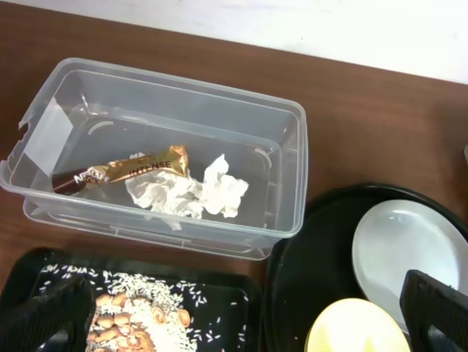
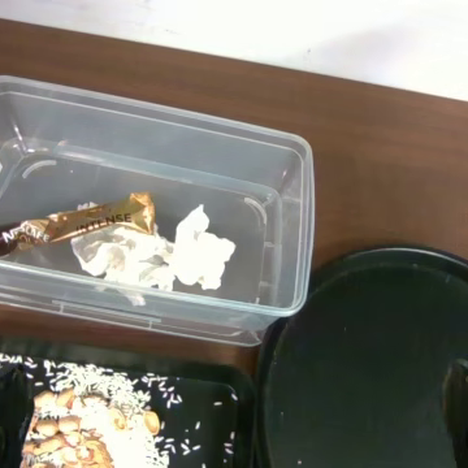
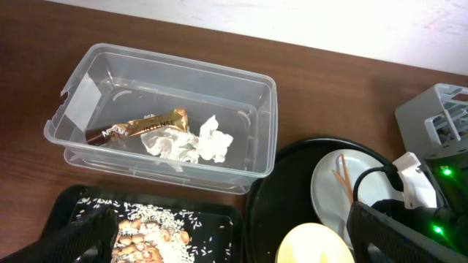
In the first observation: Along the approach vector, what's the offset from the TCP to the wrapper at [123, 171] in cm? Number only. 29.6
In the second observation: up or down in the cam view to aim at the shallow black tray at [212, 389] down
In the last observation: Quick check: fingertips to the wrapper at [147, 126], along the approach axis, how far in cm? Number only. 29.8
